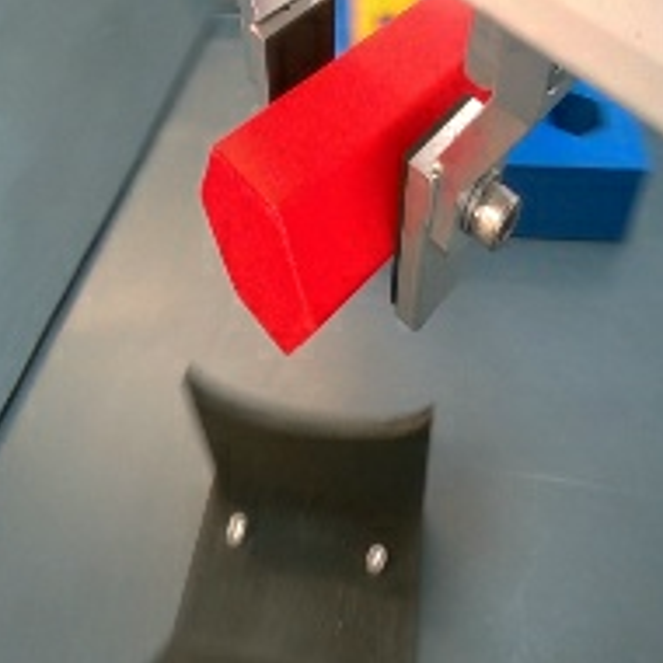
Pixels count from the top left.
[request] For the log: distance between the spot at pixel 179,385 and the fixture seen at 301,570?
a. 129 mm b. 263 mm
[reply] a
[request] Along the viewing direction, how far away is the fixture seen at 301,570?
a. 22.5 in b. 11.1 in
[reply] b
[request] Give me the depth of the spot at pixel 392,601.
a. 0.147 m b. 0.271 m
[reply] b
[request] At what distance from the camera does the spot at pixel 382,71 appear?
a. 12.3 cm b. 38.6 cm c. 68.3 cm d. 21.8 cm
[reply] a
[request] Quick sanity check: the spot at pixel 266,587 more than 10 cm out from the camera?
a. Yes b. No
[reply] a
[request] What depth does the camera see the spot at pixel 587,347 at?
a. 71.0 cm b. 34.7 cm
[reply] b
